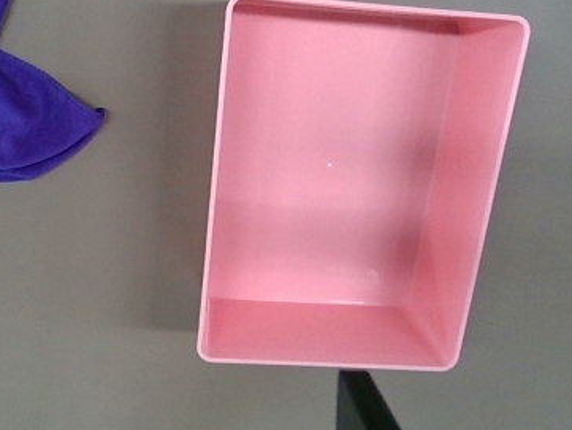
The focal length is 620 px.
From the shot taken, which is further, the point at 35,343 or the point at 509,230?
the point at 509,230

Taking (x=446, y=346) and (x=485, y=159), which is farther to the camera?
(x=446, y=346)

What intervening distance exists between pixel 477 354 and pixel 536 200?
184mm

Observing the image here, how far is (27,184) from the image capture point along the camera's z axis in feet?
1.86

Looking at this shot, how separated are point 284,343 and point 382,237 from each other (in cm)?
15.1

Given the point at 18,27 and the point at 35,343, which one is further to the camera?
the point at 35,343

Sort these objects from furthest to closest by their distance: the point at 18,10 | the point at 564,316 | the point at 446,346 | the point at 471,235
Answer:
the point at 564,316 > the point at 446,346 > the point at 471,235 > the point at 18,10

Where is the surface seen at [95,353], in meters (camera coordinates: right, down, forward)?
(-0.202, 0.147, 0.646)

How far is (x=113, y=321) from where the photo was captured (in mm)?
635

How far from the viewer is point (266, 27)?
551mm

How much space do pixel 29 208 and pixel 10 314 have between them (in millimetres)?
120

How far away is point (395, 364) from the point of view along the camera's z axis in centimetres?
59.3

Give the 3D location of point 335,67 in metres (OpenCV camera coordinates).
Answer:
(0.045, -0.139, 0.576)

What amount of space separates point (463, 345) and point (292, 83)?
0.35 meters

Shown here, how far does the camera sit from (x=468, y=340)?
2.346 feet

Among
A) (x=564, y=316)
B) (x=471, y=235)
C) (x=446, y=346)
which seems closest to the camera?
(x=471, y=235)

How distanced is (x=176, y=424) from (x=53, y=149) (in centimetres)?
34.1

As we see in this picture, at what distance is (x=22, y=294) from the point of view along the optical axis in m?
0.61

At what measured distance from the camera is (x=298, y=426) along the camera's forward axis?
723 millimetres

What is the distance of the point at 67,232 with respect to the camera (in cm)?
59.2

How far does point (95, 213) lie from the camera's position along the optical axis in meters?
0.59

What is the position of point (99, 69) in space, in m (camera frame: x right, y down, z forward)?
(-0.172, -0.134, 0.539)

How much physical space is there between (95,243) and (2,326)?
0.449 feet
